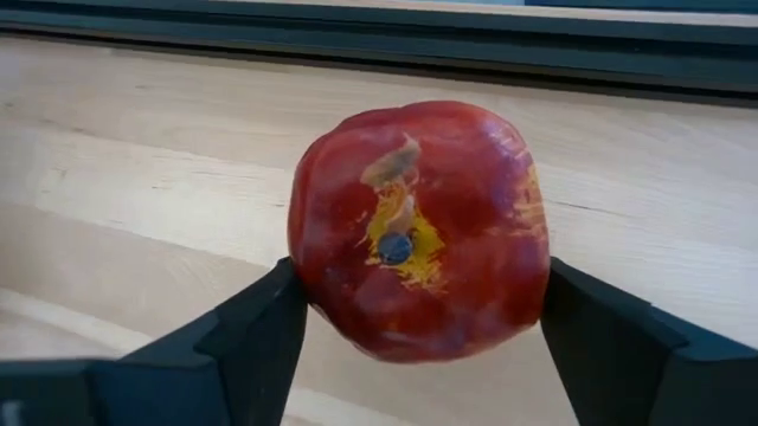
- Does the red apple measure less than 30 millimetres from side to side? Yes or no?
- no
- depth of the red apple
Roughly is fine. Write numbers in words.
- eighty-four millimetres
